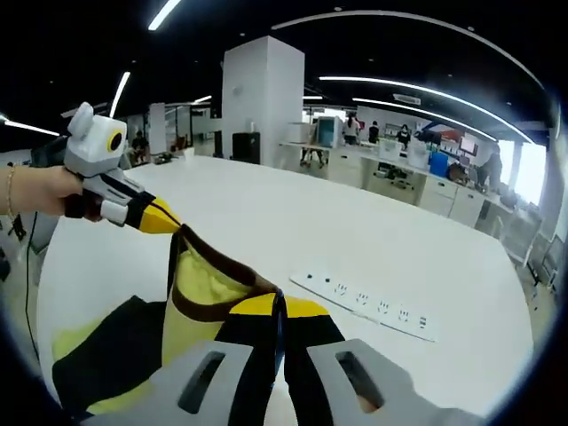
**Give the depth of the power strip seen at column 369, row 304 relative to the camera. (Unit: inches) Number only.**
10.1

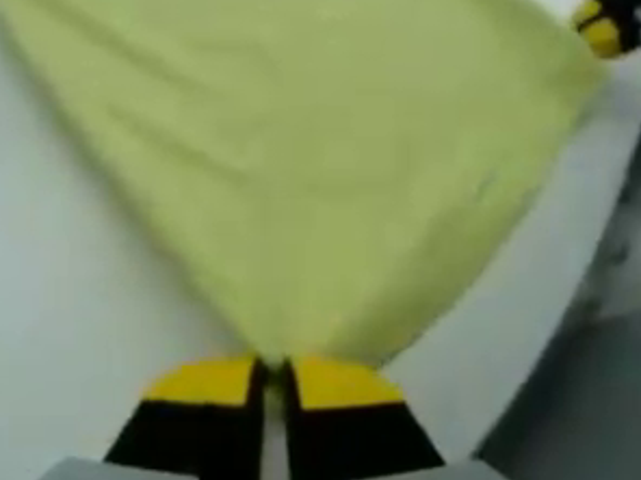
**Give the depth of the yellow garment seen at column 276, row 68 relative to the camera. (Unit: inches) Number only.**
7.0

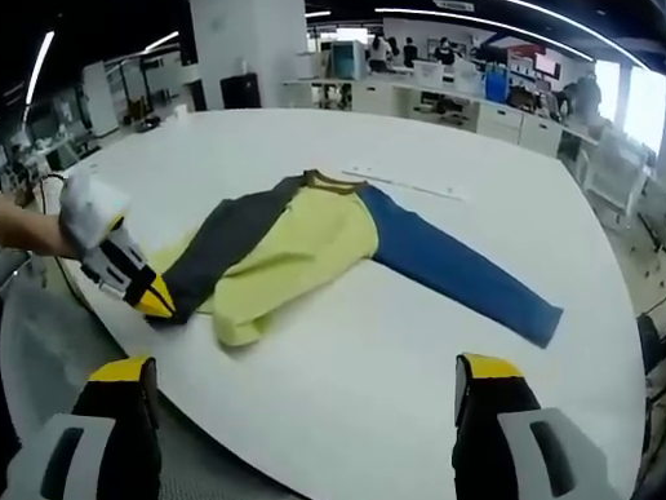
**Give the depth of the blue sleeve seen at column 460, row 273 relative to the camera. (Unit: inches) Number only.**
14.8

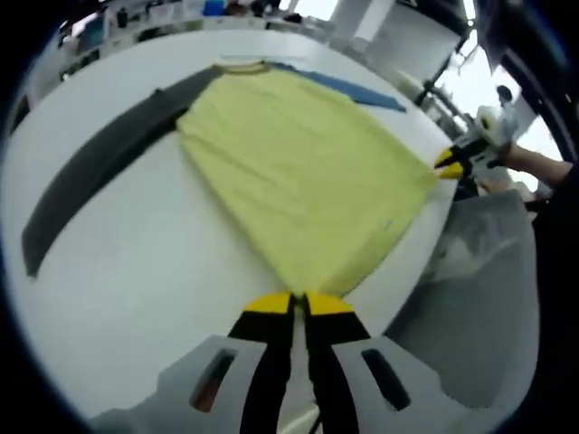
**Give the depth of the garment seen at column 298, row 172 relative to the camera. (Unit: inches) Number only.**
7.5

